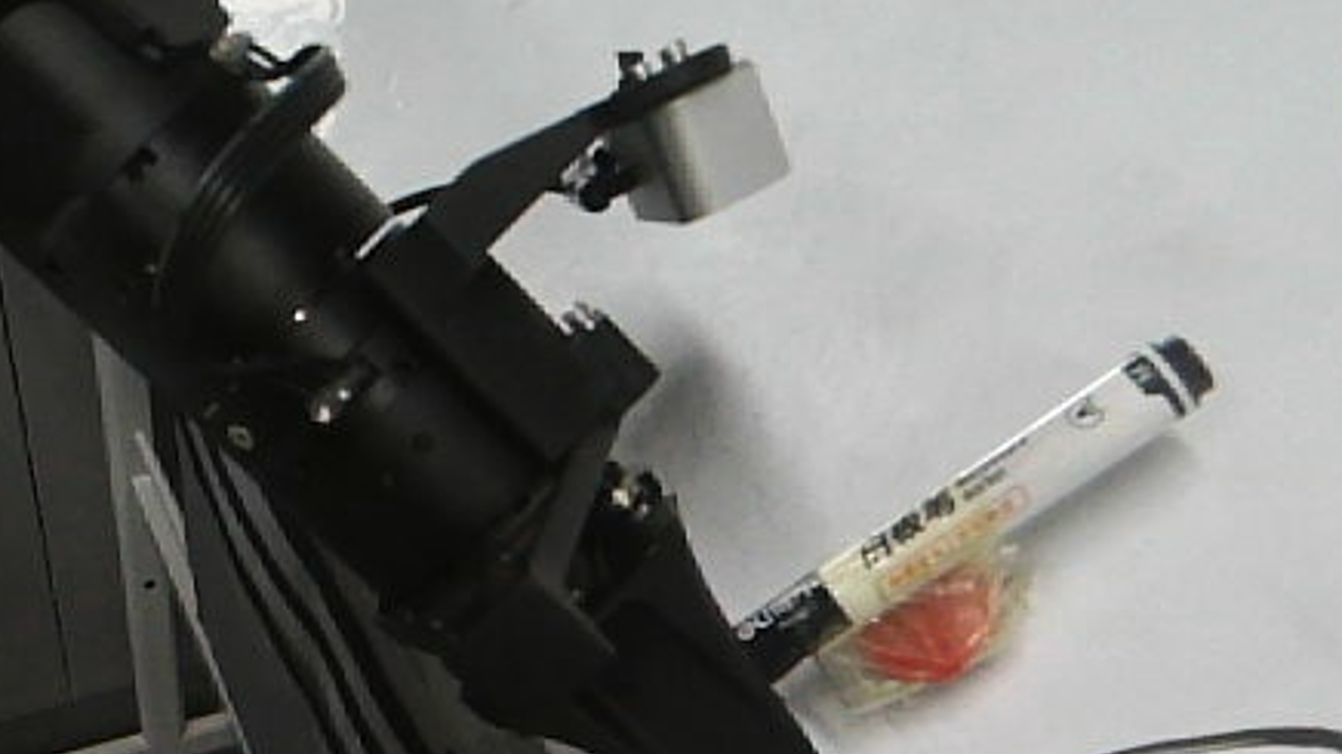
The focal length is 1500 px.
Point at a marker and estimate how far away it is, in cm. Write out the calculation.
Pixel: (989, 509)
Opposite edges: (758, 663), (1202, 358)
Span in the image = √((1202 − 758)² + (663 − 358)²) = 539 px
Physical span ≈ 10.5 cm
Distance = focal length × physical span ÷ span in the image = 1500 × 10.5 ÷ 539 = 29.2 cm
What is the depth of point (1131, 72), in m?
0.333
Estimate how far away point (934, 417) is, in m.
0.332
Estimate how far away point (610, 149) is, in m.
0.294
